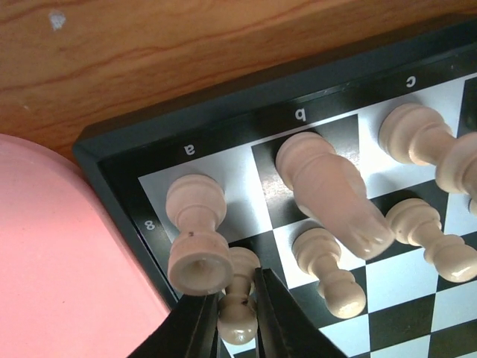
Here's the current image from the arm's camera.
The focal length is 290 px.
In camera terms, does the TCP go up or down to point at the small cream pawn at (317, 251)?
A. down
B. up
Answer: B. up
In camera terms, does the TCP go up or down to point at the board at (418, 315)?
A. down
B. up
Answer: A. down
How much reach is still needed along the approach axis to get level with the board?
Answer: 2.5 centimeters.
Is the small cream pawn at (317, 251) positioned to the left or right of the gripper in this frame?
A. left
B. right
Answer: B. right
lateral offset of the board from the gripper fingers?
A. left 8.5 centimeters
B. right 8.5 centimeters
Answer: B. right 8.5 centimeters
